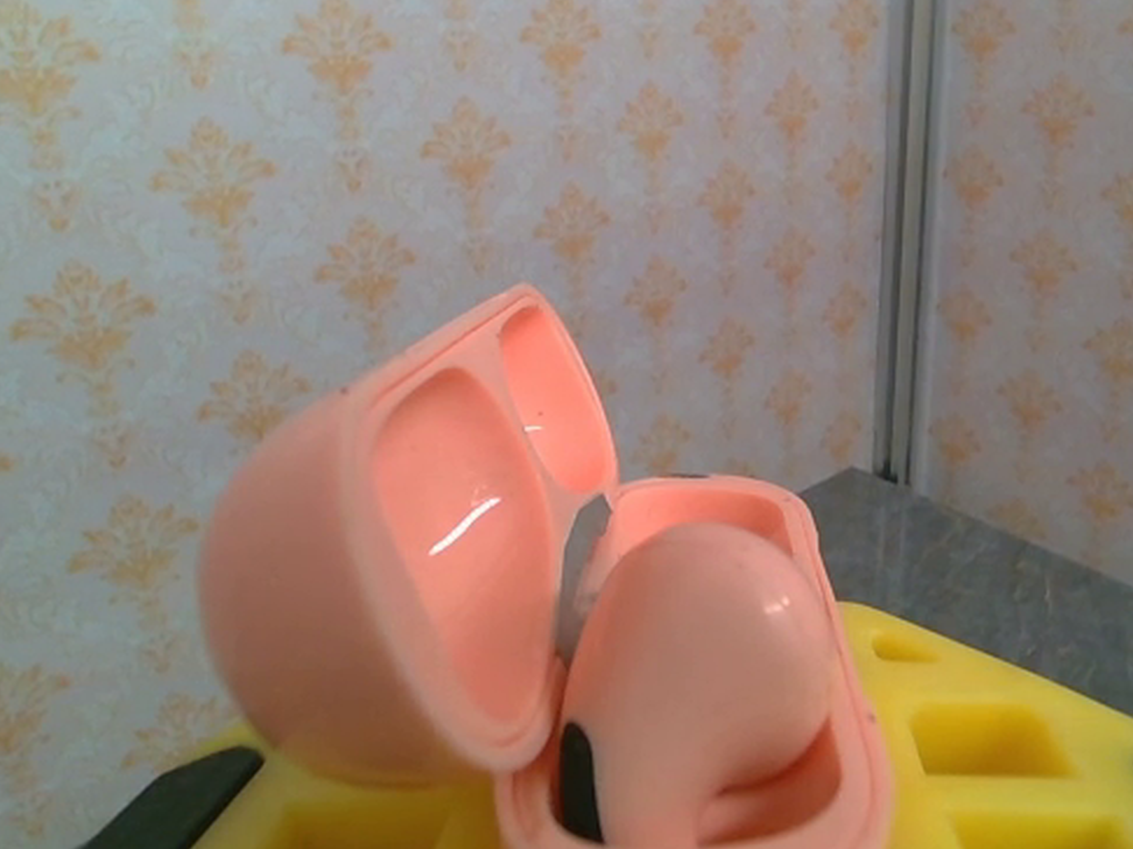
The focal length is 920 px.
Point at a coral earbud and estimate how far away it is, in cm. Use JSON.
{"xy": [702, 668], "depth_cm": 5.9}
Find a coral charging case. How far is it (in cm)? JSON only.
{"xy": [313, 626], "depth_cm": 5.0}
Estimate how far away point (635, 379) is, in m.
0.684
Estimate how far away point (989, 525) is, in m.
0.774
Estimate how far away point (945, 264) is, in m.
0.828
